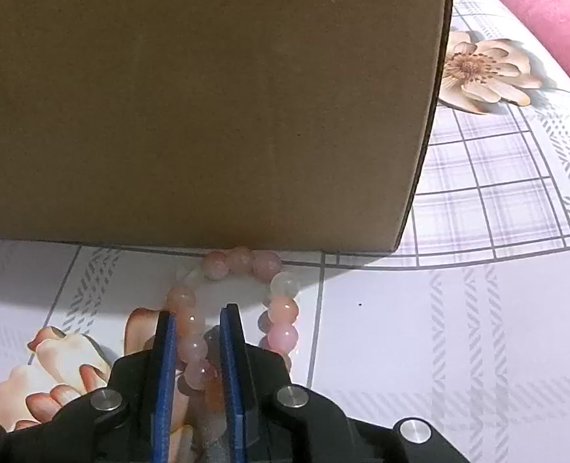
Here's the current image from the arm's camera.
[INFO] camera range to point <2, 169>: 114 mm
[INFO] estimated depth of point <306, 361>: 124 mm
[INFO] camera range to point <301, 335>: 129 mm
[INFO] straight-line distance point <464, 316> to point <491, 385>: 26 mm
